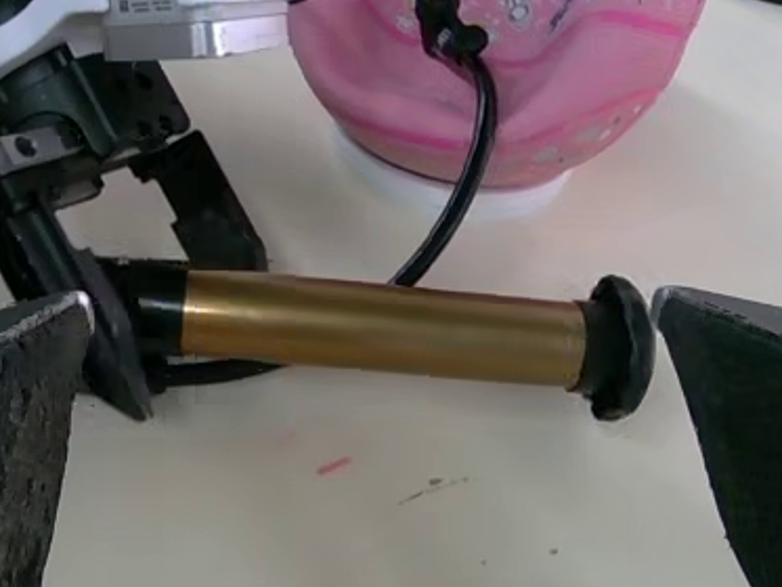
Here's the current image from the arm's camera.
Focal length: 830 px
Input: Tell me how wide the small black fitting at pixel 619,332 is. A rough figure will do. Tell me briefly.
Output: Maybe 22mm.
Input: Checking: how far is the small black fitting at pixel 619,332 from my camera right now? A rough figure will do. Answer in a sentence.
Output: I'd say 268mm.
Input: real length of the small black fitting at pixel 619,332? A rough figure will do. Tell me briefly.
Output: Around 47mm long.
